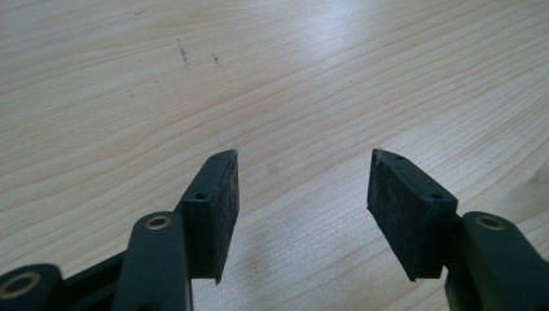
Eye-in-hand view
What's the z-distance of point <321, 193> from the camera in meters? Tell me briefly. 0.146 m.
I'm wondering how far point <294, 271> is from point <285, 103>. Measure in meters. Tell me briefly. Approximately 0.101 m.
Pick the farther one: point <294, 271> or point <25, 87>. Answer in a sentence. Point <25, 87> is the more distant one.
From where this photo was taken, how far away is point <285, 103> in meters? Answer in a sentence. It's 0.179 m away.
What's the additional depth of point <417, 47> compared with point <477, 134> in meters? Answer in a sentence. Depth difference is 0.040 m.
